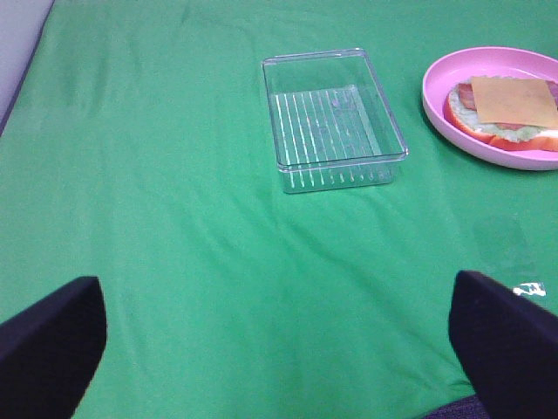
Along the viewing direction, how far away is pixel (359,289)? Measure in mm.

390

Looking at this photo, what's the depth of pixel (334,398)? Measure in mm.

333

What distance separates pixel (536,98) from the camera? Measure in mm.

506

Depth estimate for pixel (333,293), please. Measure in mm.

387

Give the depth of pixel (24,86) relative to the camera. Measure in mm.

592

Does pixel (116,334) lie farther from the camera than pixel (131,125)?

Nope.

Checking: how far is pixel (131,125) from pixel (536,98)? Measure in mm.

486

